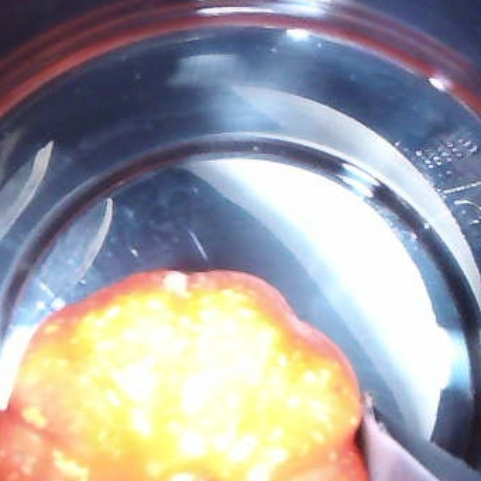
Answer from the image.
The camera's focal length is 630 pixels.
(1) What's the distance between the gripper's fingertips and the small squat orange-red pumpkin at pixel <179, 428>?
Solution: About 0.027 m.
